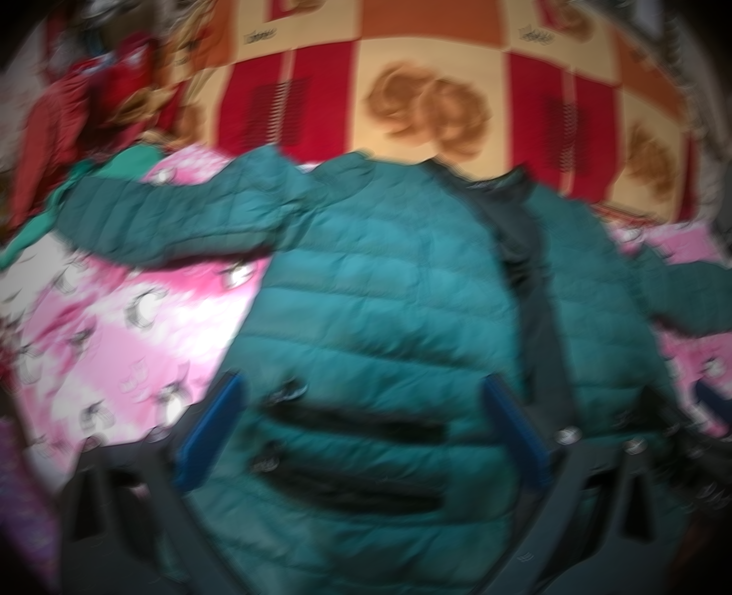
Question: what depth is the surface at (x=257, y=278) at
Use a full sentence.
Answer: The surface at (x=257, y=278) appears at a camera distance of 24.8 centimetres.

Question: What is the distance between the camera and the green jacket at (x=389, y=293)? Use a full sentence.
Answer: As far as I can tell, the green jacket at (x=389, y=293) is 21.3 centimetres from the camera.

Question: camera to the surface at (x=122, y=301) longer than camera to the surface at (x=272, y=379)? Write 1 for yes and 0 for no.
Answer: 1

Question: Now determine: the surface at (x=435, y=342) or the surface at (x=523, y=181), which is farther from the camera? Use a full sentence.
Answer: Looking at the surface at (x=435, y=342) and the surface at (x=523, y=181), the one further back is the surface at (x=523, y=181).

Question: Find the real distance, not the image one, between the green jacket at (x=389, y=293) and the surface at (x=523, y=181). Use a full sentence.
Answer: The estimated distance from the surface at (x=523, y=181) to the green jacket at (x=389, y=293) is 31.0 centimetres.

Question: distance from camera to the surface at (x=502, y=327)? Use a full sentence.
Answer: The camera is separated from the surface at (x=502, y=327) by 19.8 centimetres.

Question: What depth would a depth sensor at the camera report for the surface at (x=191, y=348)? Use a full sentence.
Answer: Measured from the camera, the surface at (x=191, y=348) is 20.5 centimetres away.

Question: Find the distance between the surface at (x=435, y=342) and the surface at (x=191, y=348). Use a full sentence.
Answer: The surface at (x=435, y=342) and the surface at (x=191, y=348) sit about 19.5 centimetres from each other.

